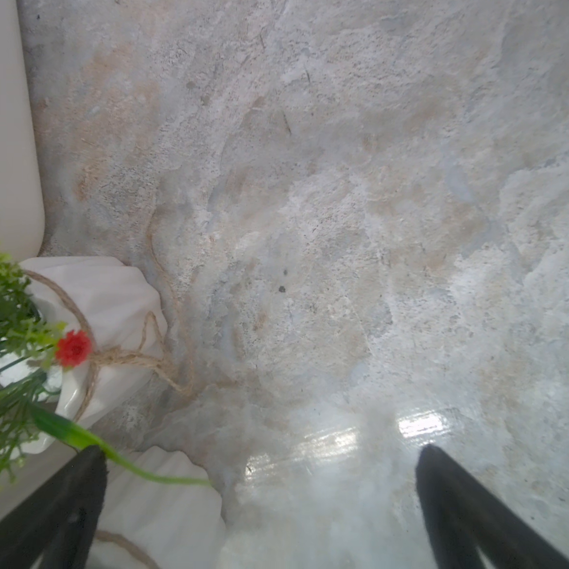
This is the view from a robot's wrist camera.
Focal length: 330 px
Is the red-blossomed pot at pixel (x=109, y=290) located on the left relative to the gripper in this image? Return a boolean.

True

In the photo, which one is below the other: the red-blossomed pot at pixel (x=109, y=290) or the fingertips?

The fingertips

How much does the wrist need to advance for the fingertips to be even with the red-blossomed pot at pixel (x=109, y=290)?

10 cm

